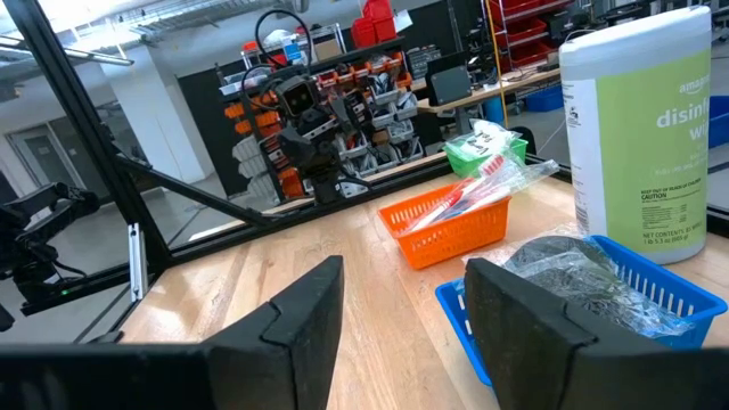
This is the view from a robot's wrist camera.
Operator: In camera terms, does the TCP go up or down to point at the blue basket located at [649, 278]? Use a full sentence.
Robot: The gripper, to aim squarely at the blue basket located at [649, 278], must move in the image down.
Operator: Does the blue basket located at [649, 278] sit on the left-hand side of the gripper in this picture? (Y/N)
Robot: N
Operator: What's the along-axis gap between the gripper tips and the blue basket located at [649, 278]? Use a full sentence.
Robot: The gripper's remaining advance to be level with the blue basket located at [649, 278] is 13.3 centimeters.
